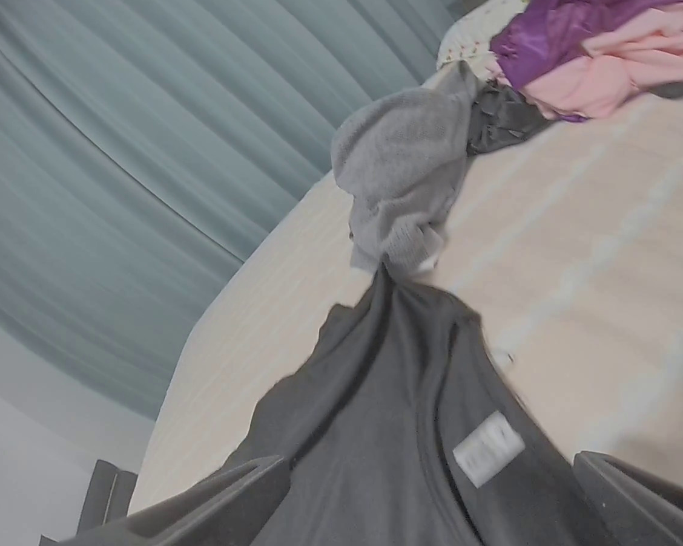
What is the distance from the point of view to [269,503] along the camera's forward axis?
0.08 metres

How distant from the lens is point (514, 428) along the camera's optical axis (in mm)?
123

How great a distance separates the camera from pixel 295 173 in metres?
1.46

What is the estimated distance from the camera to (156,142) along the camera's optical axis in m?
1.35

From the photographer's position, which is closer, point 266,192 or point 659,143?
point 659,143

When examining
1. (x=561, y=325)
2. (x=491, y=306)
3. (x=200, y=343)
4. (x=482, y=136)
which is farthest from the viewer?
(x=200, y=343)

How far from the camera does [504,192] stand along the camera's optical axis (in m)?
0.26

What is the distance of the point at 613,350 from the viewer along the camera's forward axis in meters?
0.11

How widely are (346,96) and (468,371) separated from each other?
1.43 metres

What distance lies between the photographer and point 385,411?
195 millimetres

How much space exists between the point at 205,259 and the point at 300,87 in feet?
3.11

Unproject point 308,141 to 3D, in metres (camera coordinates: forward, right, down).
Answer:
(1.399, -0.163, -0.588)

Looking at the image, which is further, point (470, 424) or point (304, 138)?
point (304, 138)

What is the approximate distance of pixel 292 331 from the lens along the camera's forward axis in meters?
0.43

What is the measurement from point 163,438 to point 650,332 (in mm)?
1006

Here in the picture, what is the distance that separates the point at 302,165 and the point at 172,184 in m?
0.63

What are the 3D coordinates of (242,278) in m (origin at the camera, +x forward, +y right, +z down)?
(1.124, -0.350, 0.016)

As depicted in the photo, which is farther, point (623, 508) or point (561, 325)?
point (561, 325)

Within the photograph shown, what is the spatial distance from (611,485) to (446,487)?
0.10 metres

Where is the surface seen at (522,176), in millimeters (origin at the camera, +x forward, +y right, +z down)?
(251, 161, -93)

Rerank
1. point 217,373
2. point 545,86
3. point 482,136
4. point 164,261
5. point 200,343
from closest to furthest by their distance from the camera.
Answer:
point 545,86
point 482,136
point 217,373
point 200,343
point 164,261

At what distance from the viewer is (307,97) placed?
1.31 meters

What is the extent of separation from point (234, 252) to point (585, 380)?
166.8 centimetres
